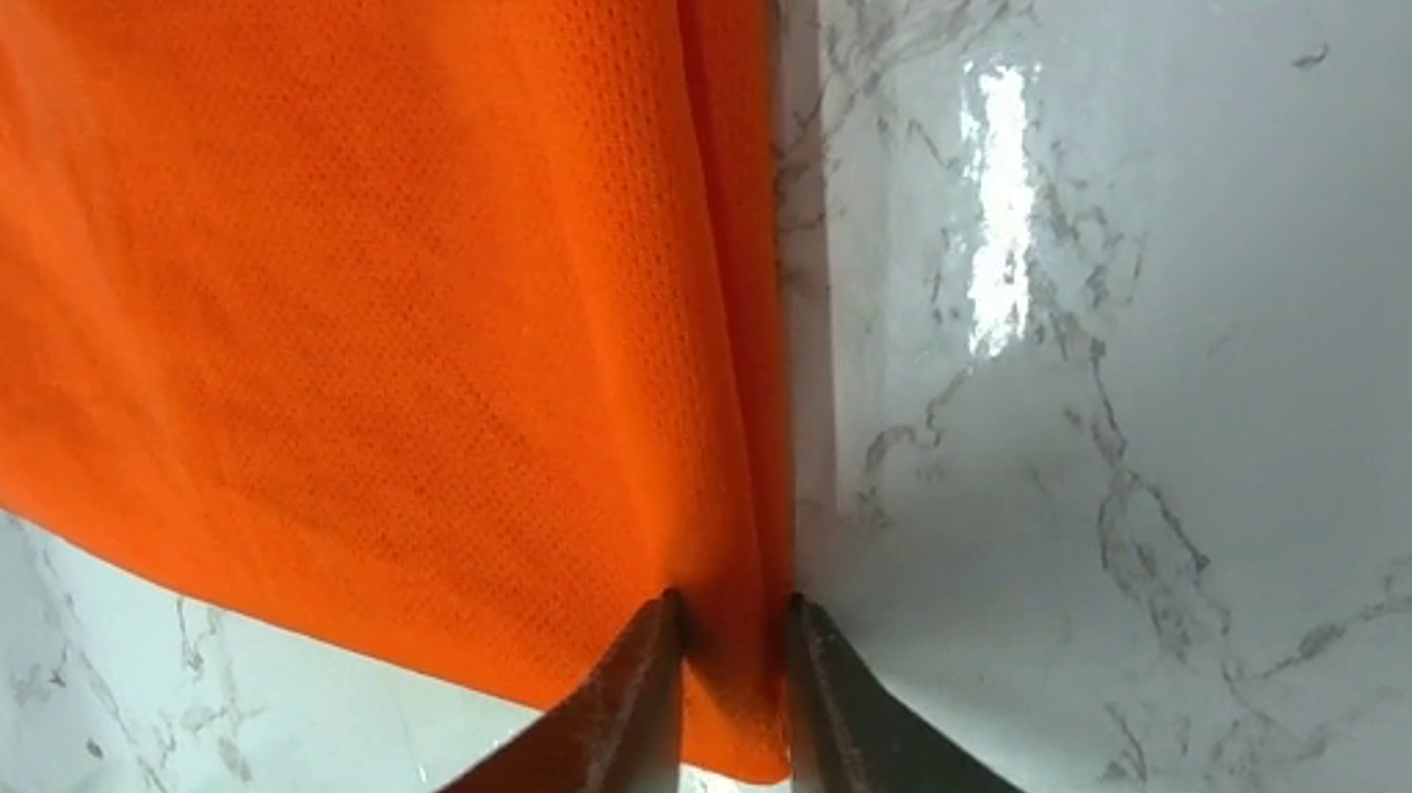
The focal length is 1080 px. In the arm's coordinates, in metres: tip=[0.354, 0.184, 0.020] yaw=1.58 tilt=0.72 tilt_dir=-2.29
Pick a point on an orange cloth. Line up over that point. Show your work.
Orange cloth: pixel (324, 241)
Spot straight below the gripper: (732, 628)
Gap right in the picture ≈ -0.065 m
Gap up in the picture ≈ 0.048 m
Picture right, in the arm's axes = (cos(yaw), sin(yaw)) = (cos(1.58), sin(1.58)) = (-0.009, 1.000)
Picture up, in the arm's axes = (-sin(yaw), cos(yaw)) = (-1.000, -0.009)
Move = gap right × picture right + gap up × picture up = -0.065 × (-0.009, 1.000) + 0.048 × (-1.000, -0.009) = (-0.047, -0.065) m
New position = tip + move = (0.354, 0.184) + (-0.047, -0.065) = (0.307, 0.119) m
Length of the move = √((-0.047)² + (-0.065)²) = 0.080 m
Lined up before the move (within 0.02 m)? 0.080 ≥ 0.02, so no
